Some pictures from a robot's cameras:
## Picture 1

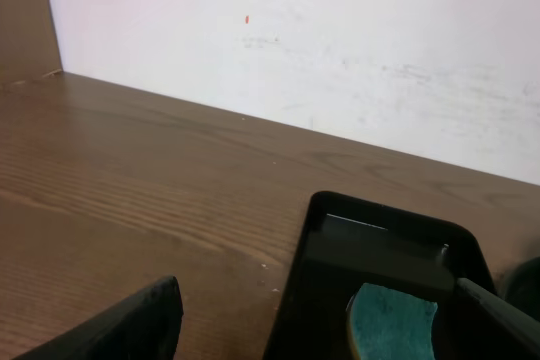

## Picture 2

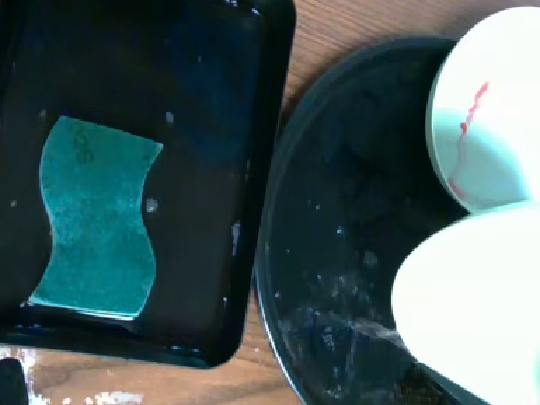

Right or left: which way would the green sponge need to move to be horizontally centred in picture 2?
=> Right.
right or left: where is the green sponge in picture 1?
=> Right.
